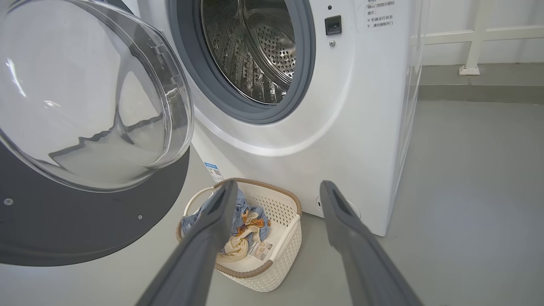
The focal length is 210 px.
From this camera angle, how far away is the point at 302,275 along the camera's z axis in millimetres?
447

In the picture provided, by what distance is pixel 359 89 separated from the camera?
0.922 feet

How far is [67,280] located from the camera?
57.0 centimetres

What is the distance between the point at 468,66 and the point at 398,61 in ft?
2.69

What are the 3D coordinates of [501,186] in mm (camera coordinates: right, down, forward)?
(552, 84, 478)

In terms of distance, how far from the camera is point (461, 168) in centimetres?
55.1

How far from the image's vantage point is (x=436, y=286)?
1.202 ft

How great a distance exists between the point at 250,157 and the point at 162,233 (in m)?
0.38

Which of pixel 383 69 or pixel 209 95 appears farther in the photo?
pixel 209 95

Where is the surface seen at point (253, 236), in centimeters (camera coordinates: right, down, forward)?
(-4.6, 21.7, 53.5)

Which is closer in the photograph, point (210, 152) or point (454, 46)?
point (210, 152)

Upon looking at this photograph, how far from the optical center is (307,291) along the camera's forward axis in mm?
419

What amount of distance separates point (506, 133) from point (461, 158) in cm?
18.8

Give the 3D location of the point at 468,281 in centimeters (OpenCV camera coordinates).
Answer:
(35.5, 23.4, 35.7)

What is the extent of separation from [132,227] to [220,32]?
1.521 feet

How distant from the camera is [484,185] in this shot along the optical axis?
0.49 m

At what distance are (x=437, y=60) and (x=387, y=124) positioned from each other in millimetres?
827

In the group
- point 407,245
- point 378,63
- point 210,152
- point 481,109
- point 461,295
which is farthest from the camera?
point 481,109

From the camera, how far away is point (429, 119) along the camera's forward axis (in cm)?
74.2

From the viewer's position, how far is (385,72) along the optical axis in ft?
0.83

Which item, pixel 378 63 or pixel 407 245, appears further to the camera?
pixel 407 245

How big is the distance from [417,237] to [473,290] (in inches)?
4.77

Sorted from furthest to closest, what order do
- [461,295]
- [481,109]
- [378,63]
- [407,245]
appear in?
1. [481,109]
2. [407,245]
3. [461,295]
4. [378,63]
